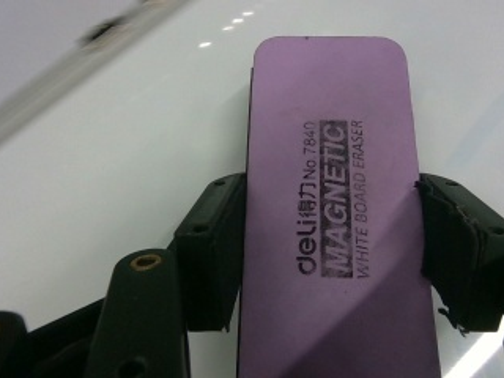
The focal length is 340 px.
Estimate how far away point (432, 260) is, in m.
0.08
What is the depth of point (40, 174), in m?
0.14
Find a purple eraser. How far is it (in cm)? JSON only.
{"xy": [337, 317], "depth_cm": 7.9}
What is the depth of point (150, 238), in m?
0.13
